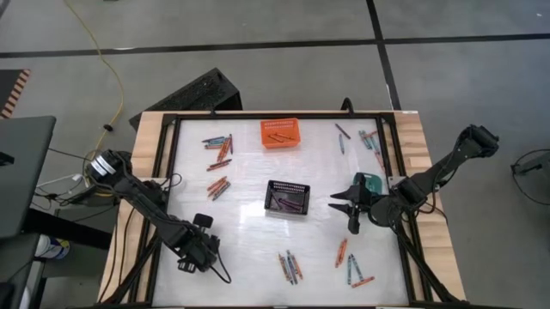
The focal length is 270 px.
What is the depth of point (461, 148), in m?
0.708
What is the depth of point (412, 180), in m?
0.720
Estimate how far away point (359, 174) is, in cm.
82.8
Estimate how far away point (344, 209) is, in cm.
80.3
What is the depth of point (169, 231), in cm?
70.6
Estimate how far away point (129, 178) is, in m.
0.655
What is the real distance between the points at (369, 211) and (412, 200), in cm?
12.1
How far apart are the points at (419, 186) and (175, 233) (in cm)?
64.7
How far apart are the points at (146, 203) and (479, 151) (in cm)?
84.8
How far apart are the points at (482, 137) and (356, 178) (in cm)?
35.1
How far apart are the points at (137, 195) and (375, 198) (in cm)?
62.5
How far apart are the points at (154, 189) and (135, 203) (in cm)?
24.1
